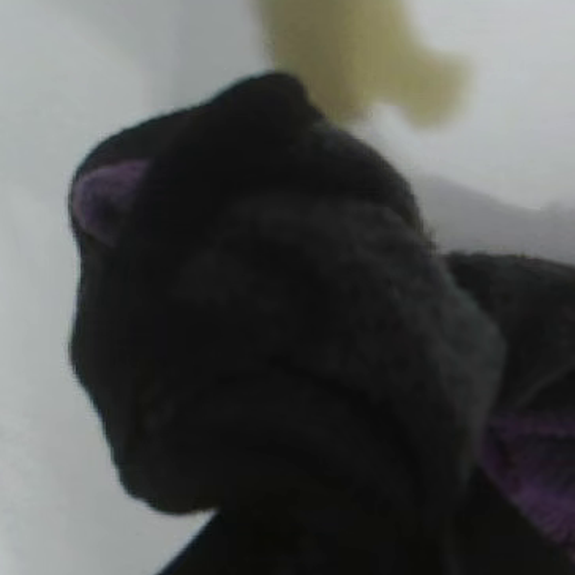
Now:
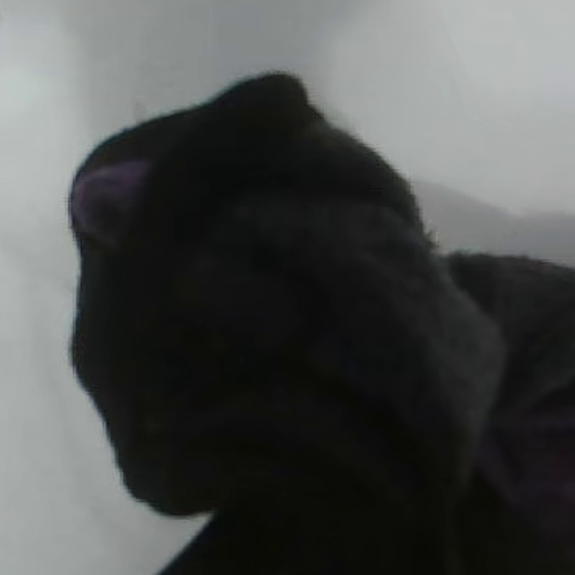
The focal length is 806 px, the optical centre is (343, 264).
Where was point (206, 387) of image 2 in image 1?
moved
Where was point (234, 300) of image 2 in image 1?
moved
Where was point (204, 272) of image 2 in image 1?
moved
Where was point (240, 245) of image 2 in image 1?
moved
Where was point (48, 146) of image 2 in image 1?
out of view
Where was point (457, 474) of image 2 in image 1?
on the gripper
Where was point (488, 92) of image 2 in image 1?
out of view
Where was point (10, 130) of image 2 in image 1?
out of view
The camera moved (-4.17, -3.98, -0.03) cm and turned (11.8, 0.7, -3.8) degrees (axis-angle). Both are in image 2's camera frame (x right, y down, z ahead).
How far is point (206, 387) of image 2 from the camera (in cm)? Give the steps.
Match in image 1: it moved, so can't triangulate
Depth by eye ≈ 8.7 cm
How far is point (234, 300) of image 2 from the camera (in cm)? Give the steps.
Match in image 1: it moved, so can't triangulate
Depth by eye ≈ 8.8 cm
